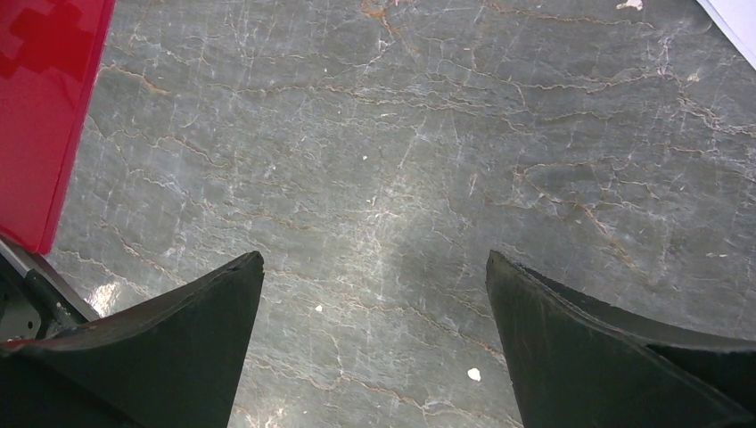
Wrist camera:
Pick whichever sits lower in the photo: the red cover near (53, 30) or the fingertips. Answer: the fingertips
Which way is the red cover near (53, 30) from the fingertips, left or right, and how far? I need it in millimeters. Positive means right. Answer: -280
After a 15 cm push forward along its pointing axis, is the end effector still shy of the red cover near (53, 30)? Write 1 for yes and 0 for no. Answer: 1
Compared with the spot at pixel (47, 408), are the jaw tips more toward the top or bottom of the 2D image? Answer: top
